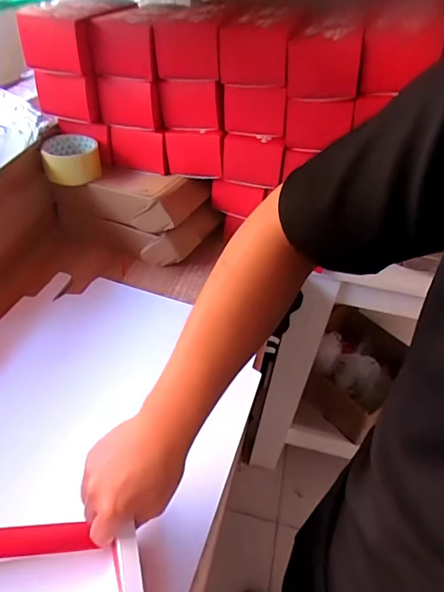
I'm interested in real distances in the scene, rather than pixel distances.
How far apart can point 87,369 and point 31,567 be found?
297 mm

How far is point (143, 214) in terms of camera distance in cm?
64.5

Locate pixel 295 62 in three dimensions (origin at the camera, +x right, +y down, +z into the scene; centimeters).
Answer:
(9.1, -29.1, 53.9)

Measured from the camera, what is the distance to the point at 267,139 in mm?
639

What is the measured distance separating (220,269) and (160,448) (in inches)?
6.23

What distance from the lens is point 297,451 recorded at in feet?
4.169

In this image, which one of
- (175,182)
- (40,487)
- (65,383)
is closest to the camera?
(40,487)

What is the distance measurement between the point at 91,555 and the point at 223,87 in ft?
1.845

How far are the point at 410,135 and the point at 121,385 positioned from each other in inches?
20.27

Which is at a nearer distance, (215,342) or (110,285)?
(215,342)

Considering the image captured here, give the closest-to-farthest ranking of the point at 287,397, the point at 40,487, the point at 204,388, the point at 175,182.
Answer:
the point at 204,388
the point at 40,487
the point at 175,182
the point at 287,397

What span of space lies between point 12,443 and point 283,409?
770mm

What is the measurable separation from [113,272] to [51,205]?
0.151 m

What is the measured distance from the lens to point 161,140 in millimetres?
668

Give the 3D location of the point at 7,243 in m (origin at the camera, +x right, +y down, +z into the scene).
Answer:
(-0.338, -0.082, 0.678)

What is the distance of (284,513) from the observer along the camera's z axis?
1.224 metres

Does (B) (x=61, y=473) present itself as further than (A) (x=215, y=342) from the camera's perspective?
Yes

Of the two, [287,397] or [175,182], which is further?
[287,397]

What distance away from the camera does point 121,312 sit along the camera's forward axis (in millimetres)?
659

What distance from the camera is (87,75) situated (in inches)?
23.35

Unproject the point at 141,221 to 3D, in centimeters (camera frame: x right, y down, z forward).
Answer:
(-12.2, -11.4, 65.5)

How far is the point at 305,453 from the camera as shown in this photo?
128.1 centimetres

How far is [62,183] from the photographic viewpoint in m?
0.642
